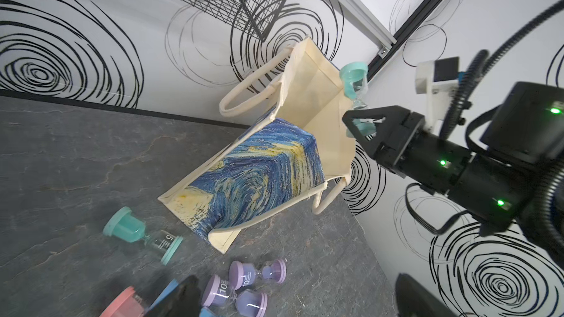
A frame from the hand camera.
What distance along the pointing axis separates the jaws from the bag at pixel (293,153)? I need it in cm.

21.7 cm

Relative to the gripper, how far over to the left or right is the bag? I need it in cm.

0.5 cm to the left

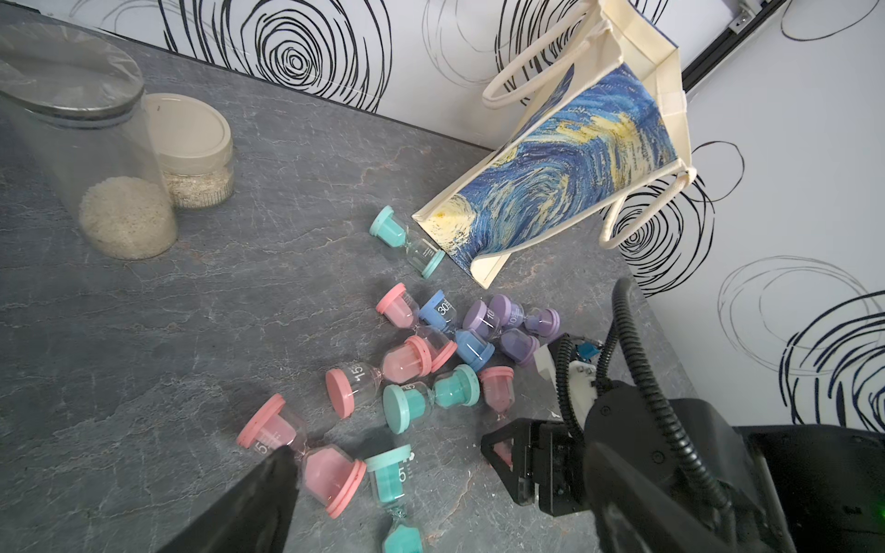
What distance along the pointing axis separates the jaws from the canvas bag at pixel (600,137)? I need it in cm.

30.5 cm

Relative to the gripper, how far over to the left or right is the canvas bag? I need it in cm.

17.7 cm to the right

